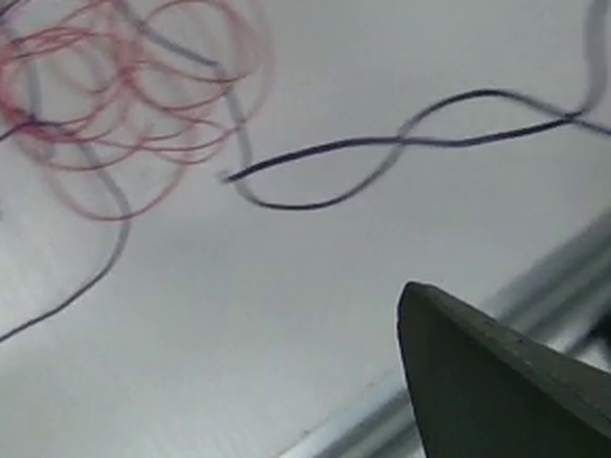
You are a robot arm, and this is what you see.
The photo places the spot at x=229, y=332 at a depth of 40 cm.
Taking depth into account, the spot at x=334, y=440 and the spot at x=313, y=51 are 20 cm apart.
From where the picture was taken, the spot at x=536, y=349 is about 11 cm away.
